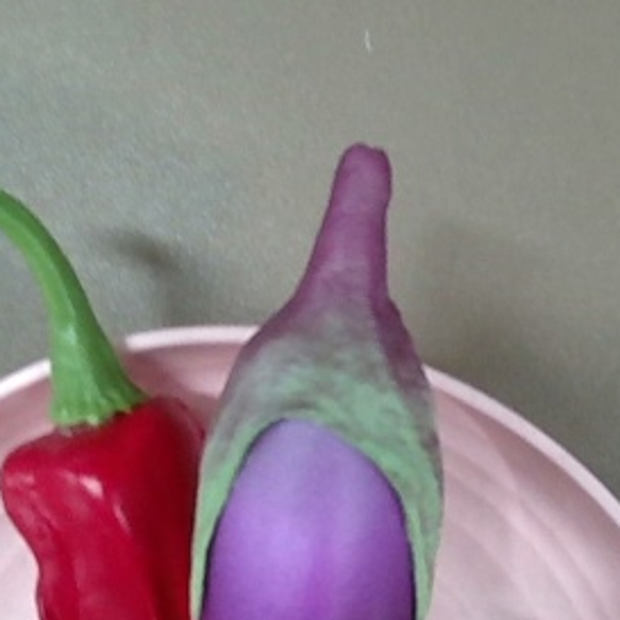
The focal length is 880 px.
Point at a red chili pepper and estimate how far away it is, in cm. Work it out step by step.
Location: (96, 493)
Endpoints: (11, 452), (181, 402)
Size in the image = √((181 - 11)² + (452 - 402)²) = 177 px
Physical size ≈ 3.3 cm
Depth = focal length · physical size / size in the image = 880 · 3.3 / 177 = 16.4 cm
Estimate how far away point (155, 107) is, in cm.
19.0
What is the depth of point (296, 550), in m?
0.118
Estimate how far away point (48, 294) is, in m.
0.161
